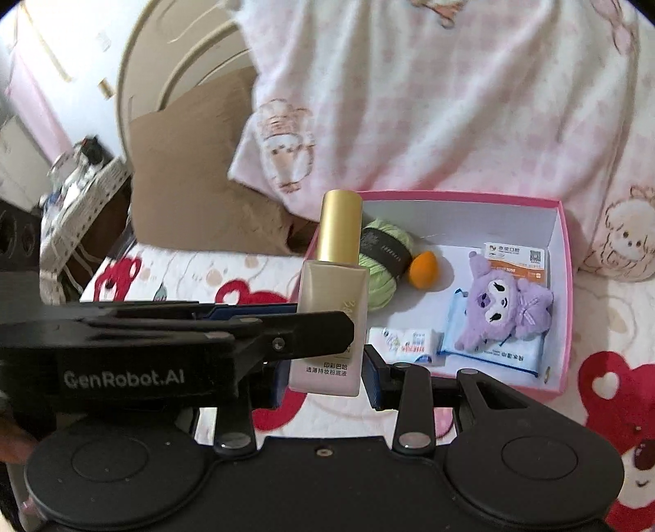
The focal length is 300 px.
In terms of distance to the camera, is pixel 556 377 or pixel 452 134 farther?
pixel 452 134

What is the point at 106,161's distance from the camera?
1162 mm

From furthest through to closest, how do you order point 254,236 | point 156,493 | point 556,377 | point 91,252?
1. point 91,252
2. point 254,236
3. point 556,377
4. point 156,493

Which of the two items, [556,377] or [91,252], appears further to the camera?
[91,252]

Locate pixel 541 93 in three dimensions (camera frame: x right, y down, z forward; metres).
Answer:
(0.217, -0.189, 0.200)

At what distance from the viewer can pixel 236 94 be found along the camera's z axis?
41.6 cm

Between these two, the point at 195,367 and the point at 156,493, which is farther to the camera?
the point at 195,367

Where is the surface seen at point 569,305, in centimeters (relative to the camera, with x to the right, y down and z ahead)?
(21.6, 2.0, 20.4)

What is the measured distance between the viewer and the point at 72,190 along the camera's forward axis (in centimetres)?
108.7

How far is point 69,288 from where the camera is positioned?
103.6 cm

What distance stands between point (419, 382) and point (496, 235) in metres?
0.322

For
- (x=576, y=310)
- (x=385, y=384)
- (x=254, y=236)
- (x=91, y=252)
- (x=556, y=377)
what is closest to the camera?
(x=385, y=384)

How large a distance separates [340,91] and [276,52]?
0.346 feet

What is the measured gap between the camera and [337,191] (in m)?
0.155

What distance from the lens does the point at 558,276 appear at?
0.254 m

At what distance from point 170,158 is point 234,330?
61.1 cm

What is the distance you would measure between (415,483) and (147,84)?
2.940 ft

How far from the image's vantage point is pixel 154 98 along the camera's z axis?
610 mm

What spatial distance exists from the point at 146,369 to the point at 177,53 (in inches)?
27.94

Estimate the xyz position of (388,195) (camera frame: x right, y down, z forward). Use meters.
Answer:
(0.079, -0.107, 0.355)

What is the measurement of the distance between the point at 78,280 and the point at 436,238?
4.735 ft

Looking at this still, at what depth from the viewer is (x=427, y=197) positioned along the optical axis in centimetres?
33.3

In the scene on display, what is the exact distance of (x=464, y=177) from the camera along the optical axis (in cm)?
32.0
